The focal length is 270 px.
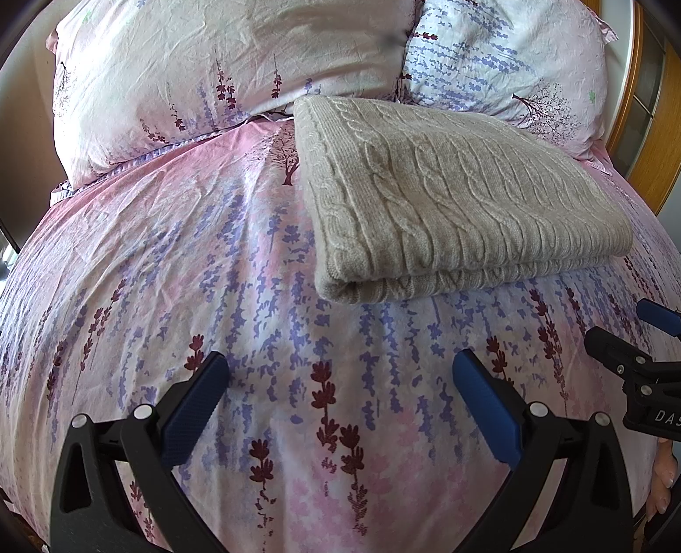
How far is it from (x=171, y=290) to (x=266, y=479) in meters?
0.12

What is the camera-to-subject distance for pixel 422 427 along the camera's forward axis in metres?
0.09

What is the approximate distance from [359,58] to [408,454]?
0.34m

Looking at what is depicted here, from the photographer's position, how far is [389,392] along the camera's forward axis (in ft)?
0.34

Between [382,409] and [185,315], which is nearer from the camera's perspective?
[382,409]

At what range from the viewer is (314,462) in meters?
0.08

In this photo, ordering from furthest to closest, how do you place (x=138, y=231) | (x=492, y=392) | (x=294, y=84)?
(x=294, y=84) > (x=138, y=231) > (x=492, y=392)

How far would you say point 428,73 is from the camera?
24.8 centimetres

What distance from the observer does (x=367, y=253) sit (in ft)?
0.33

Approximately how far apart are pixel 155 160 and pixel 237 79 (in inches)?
5.49

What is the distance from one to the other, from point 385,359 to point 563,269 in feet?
0.46

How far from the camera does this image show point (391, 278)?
11.2cm

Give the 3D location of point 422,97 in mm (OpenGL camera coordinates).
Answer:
(108, 236, -285)

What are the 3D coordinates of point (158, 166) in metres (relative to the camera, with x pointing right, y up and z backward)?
(-0.214, 0.130, -0.243)

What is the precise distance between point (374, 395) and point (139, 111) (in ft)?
1.13

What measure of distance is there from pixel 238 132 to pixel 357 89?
0.475 ft

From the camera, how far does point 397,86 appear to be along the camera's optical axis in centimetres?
27.5

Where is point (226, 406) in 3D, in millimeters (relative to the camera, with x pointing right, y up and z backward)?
(-51, -58, -102)

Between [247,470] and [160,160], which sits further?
[160,160]

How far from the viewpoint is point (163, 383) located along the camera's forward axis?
0.346ft

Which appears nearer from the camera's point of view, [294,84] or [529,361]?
[529,361]

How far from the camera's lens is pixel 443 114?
0.18 meters

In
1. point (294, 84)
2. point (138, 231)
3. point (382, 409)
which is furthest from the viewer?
point (294, 84)
